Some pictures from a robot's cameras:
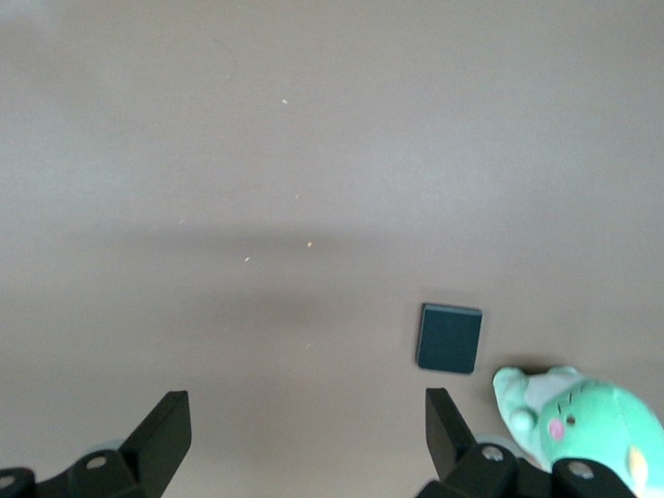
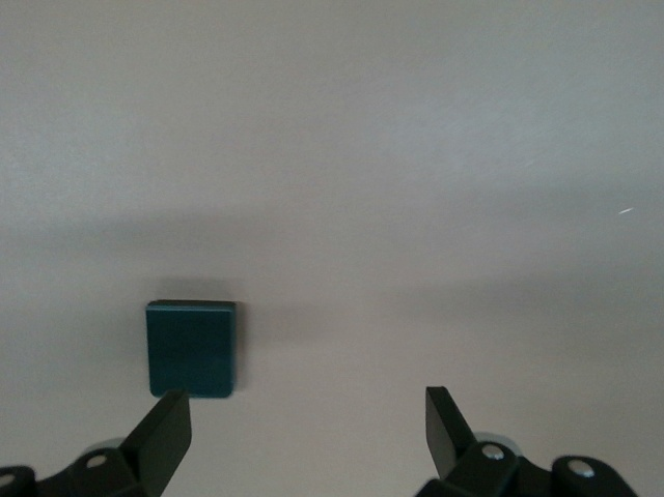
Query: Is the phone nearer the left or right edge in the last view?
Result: left
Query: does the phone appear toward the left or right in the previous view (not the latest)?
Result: right
